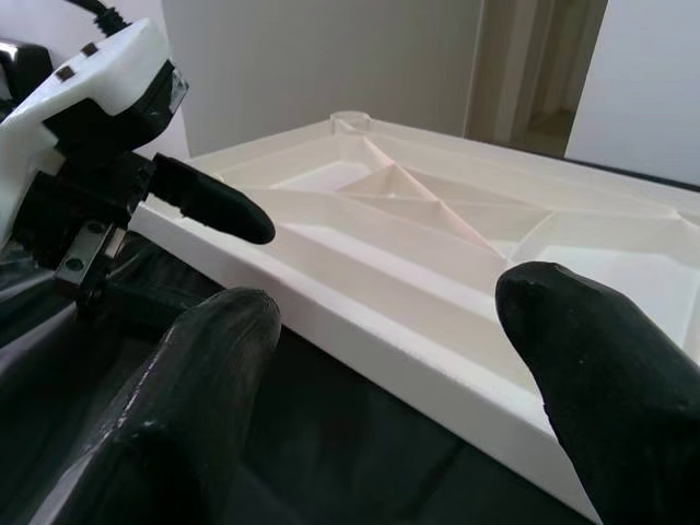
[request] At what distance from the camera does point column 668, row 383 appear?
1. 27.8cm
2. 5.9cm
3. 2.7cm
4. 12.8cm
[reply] 2
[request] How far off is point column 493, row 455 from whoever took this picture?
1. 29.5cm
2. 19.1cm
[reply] 2
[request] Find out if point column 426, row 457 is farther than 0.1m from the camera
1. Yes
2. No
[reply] 1
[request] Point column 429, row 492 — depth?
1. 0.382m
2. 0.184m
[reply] 2
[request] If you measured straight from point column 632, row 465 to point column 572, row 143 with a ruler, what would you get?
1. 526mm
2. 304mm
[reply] 1
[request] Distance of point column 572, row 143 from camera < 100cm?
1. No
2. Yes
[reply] 2
